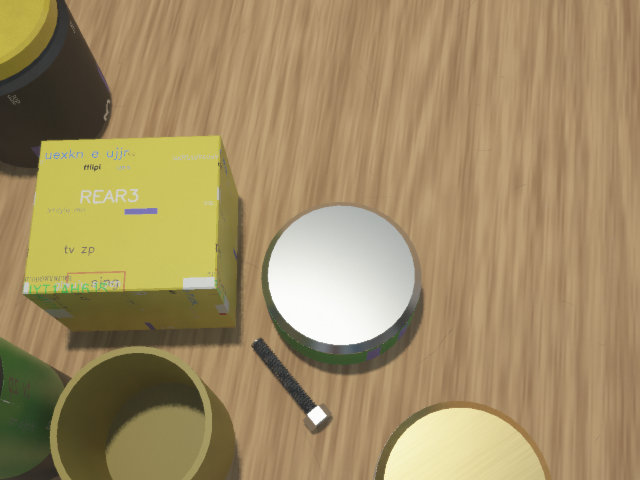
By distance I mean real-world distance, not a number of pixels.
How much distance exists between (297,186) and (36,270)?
0.527 ft

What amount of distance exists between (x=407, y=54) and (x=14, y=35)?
0.237 m

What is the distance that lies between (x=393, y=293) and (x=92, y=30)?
0.273 m

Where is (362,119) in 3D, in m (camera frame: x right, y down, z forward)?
(0.026, -0.075, 0.465)

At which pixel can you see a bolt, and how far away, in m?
(292, 386), 0.398 m

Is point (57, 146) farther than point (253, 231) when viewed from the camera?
No

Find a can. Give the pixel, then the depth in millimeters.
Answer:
(341,282), 391 millimeters

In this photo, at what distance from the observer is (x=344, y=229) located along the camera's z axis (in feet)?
1.316

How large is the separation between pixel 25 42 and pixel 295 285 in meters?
0.181

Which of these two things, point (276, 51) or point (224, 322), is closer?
point (224, 322)

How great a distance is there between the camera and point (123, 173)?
0.373 meters

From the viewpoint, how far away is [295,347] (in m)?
0.402

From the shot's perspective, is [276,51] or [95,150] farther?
[276,51]

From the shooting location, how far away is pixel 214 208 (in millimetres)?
365

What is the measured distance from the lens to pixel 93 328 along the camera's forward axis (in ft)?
1.358

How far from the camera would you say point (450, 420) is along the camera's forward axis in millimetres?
364

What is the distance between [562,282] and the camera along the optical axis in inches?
16.71

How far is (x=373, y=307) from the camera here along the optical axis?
38.5 cm

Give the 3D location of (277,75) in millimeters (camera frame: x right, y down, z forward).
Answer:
(-27, -105, 478)
